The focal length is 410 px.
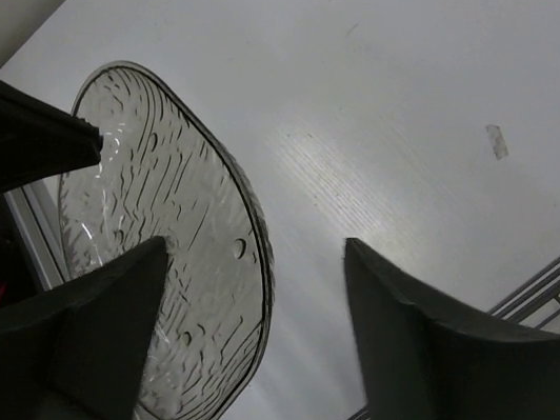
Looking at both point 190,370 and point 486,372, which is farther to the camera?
point 190,370

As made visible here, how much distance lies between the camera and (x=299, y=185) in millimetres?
385

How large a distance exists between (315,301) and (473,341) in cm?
30.6

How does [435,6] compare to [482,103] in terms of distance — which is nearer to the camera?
[482,103]

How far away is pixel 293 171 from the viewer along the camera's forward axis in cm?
39.0

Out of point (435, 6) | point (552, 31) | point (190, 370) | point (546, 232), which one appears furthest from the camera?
point (435, 6)

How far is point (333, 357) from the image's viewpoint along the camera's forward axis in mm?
343

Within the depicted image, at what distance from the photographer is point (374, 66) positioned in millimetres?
385

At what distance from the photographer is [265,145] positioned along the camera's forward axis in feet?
1.331

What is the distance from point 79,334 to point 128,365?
0.033 metres

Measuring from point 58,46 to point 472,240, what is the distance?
56.6 cm

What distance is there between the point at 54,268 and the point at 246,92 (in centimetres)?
29.0

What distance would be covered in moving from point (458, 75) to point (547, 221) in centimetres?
14.1

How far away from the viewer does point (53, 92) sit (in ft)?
1.749

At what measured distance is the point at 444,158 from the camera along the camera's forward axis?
0.346 metres

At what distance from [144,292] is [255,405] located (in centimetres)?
27.6

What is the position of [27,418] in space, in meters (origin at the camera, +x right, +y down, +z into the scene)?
(-0.041, 0.034, 0.067)

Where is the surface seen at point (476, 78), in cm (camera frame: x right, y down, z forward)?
(16.8, -11.3, 35.1)

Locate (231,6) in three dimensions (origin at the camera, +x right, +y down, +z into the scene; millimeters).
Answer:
(-56, -232, 460)

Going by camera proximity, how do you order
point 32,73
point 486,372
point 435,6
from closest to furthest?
point 486,372 < point 435,6 < point 32,73

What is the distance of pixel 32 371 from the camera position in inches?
2.56

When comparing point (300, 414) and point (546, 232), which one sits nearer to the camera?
point (546, 232)

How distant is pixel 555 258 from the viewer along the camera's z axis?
305mm
